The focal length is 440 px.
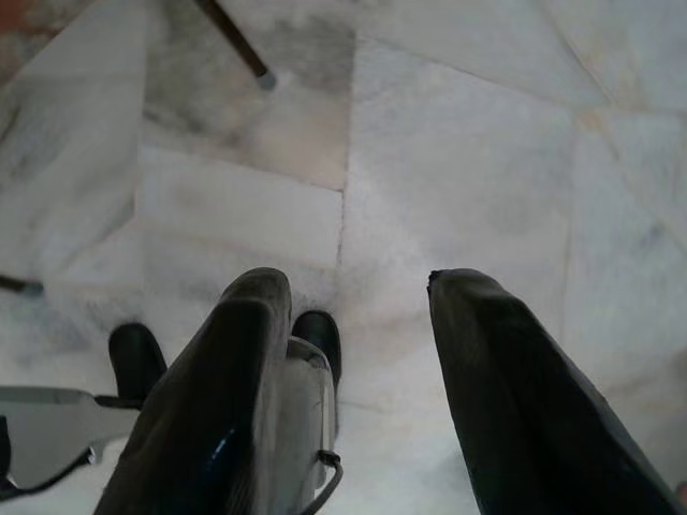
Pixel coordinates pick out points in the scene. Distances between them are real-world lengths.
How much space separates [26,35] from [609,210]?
72.9cm

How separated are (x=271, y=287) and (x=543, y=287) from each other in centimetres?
62.6

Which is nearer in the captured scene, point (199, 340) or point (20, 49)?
point (199, 340)

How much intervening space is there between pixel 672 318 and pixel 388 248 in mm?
427

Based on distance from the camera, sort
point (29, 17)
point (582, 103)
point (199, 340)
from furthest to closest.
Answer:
point (582, 103) → point (29, 17) → point (199, 340)

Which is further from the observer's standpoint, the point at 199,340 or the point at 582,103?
the point at 582,103

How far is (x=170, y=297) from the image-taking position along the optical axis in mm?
639

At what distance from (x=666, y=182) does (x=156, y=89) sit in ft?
2.49

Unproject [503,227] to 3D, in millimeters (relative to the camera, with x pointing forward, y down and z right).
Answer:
(631, -39, 235)

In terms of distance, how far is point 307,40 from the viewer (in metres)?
0.63

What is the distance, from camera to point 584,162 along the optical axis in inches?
24.52

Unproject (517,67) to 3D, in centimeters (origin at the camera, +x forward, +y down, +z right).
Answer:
(62.0, -27.1, 25.2)

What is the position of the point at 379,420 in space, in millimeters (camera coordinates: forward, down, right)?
(634, 244, 53)

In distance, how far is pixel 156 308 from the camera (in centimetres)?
63.9

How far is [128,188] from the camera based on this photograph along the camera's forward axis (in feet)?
2.10

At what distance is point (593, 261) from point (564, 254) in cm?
4.2

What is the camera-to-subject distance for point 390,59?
625 millimetres

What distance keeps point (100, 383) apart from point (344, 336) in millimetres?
372

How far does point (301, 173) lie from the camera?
0.63 metres

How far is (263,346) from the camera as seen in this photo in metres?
0.07

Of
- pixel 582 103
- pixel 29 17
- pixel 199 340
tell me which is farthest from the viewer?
pixel 582 103

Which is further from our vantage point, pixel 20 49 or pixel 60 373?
pixel 60 373

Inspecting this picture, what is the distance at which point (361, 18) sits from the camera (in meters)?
0.62
